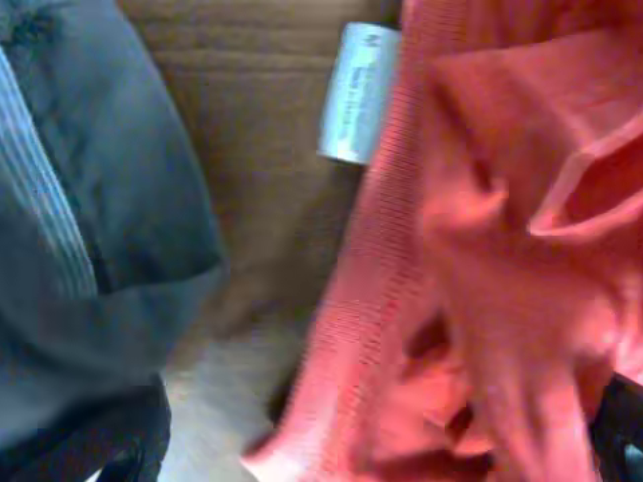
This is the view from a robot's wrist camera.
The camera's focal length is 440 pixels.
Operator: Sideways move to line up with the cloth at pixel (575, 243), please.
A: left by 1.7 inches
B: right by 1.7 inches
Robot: B
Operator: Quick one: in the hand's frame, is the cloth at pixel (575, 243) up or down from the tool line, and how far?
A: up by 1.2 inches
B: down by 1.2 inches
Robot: A
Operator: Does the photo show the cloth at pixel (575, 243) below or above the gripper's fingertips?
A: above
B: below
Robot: A
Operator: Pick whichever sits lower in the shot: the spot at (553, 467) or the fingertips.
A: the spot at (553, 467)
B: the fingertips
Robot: A
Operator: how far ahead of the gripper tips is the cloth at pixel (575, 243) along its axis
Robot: 0.6 inches
